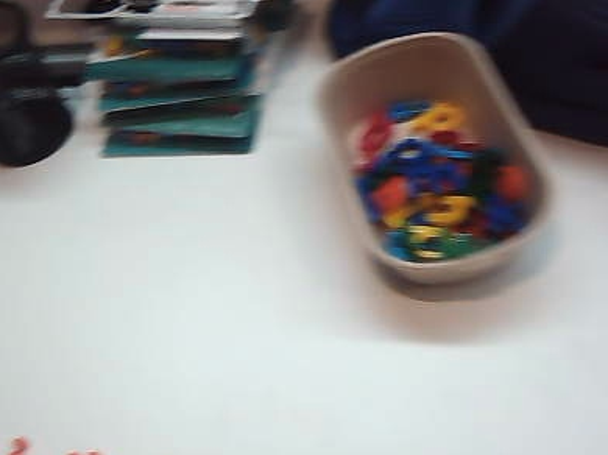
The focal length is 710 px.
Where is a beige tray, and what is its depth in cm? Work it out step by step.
Pixel: (519, 243)
Opposite edges: (351, 183), (527, 127)
Apparent size = sqrt((527 - 351)**2 + (183 - 127)**2) = 185 px
True size ~ 11.1 cm
Depth = focal length * true size / apparent size = 710 * 11.1 / 185 = 42.6 cm
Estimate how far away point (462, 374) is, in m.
0.406
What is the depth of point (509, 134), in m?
0.445
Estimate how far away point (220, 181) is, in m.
0.536
